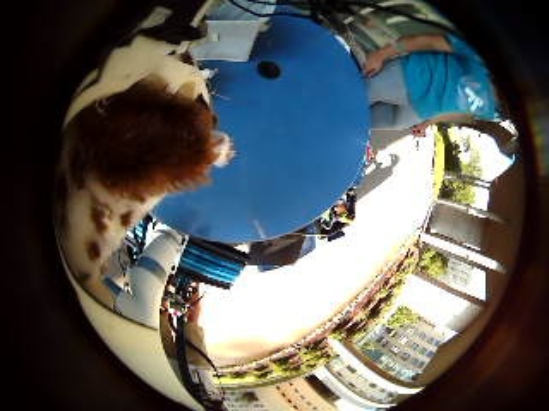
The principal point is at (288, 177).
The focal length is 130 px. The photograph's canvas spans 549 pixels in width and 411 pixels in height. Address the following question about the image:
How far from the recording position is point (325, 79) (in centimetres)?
38.3

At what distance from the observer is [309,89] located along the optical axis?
36.8cm

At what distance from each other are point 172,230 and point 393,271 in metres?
6.70

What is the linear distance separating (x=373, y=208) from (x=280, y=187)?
2908 millimetres

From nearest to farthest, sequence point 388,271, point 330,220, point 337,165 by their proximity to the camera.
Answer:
point 337,165
point 330,220
point 388,271

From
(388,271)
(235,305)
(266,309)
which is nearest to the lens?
(235,305)

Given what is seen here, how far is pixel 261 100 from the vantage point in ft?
1.03

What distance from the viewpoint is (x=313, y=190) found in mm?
452

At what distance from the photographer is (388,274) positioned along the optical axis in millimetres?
3719

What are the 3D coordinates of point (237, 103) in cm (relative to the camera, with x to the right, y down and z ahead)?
(-13.0, -23.6, 29.0)

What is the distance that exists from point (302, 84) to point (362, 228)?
9.453 ft

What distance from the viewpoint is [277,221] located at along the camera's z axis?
1.354 ft

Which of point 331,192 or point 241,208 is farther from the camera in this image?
point 331,192

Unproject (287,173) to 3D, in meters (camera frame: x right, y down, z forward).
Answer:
(0.003, -0.055, 0.394)

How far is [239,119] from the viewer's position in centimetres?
30.3

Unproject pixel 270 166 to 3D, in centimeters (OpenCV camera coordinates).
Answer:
(-4.7, -7.1, 36.7)

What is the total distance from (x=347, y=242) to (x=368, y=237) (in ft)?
2.64

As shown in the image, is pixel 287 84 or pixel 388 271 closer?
pixel 287 84

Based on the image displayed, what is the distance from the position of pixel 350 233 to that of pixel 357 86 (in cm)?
249.0

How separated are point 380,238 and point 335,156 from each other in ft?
12.56

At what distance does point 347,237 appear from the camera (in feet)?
7.56

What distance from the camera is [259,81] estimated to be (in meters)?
0.30

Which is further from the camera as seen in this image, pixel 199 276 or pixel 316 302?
pixel 316 302
